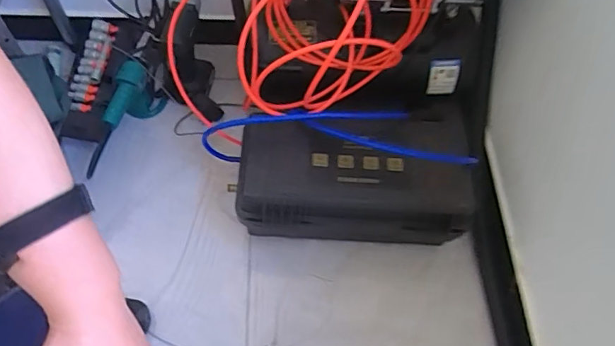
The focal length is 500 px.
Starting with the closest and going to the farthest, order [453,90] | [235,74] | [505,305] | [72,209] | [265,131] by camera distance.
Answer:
[72,209], [265,131], [505,305], [453,90], [235,74]

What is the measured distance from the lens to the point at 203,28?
4.071 ft

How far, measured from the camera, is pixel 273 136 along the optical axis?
85.4 cm

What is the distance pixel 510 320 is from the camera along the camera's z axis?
0.92 m

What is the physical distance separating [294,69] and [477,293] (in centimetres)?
54.9

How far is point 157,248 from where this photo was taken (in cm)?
94.4

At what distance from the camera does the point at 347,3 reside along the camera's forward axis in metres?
0.89

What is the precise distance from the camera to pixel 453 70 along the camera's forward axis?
996mm

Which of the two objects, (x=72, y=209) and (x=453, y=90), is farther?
(x=453, y=90)

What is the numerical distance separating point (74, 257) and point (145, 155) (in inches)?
29.88

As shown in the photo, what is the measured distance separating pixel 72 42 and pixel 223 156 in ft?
1.62

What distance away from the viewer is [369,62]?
909 mm

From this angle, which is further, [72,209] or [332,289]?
[332,289]

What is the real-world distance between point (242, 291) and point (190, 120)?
0.39 meters

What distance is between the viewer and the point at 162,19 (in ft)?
3.33

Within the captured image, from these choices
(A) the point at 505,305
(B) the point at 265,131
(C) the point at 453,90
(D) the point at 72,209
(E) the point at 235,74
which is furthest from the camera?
(E) the point at 235,74

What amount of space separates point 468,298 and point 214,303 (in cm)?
47.6

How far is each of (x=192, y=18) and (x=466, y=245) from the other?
71.6 cm

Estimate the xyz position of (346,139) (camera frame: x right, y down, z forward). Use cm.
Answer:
(6.6, -5.7, 84.4)

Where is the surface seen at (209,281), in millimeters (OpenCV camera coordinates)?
(-180, 198, 903)

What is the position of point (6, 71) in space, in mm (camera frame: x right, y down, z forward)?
(-183, -62, 301)

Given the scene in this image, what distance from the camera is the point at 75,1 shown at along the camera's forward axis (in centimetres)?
107.6

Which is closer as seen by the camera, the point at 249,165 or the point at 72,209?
the point at 72,209
